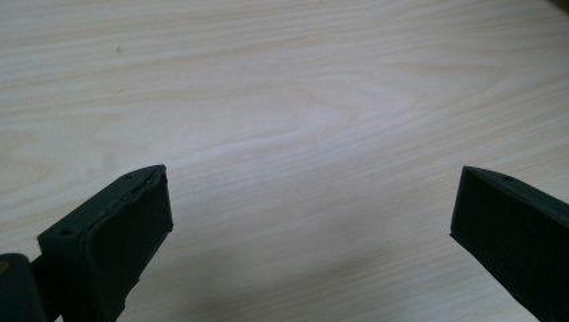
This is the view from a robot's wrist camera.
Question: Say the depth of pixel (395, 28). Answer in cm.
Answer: 18.2 cm

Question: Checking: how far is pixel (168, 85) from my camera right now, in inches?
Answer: 6.1 in

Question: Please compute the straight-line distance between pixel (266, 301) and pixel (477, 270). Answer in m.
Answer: 0.091 m

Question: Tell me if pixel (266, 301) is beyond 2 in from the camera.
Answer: yes

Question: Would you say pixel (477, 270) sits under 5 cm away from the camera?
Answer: no

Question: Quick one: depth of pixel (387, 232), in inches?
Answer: 5.1 in

